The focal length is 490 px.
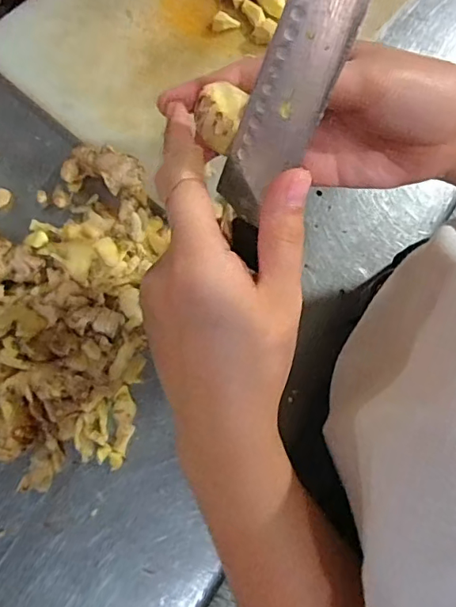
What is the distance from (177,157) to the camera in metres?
0.205

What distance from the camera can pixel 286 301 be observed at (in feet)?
0.667

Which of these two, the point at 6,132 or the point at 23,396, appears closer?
the point at 23,396

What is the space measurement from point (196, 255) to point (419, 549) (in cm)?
12.9

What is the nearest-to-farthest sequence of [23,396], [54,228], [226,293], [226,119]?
[226,293] < [226,119] < [23,396] < [54,228]

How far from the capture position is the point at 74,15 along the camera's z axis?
1.375 ft

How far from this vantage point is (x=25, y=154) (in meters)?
0.397

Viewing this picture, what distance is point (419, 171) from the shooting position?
0.242m

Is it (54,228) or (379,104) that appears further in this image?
(54,228)

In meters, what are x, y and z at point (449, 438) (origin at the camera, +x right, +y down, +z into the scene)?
(0.077, 0.046, 0.172)

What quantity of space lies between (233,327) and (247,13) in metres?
0.347

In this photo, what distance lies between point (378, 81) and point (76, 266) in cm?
23.5

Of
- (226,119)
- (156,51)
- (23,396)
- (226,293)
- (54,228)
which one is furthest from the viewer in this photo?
(156,51)

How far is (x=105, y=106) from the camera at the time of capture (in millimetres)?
399

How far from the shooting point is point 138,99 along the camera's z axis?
1.311 feet

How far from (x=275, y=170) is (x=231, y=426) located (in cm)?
11.2

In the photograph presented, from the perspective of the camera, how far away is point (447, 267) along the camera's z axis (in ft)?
0.729

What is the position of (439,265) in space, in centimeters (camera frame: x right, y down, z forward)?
(10.1, -2.0, 22.9)

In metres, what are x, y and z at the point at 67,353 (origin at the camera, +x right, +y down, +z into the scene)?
(-0.104, 0.030, 0.327)

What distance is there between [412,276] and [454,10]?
0.345 meters

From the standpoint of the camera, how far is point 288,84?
7.75 inches

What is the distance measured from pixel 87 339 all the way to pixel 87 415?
0.167ft
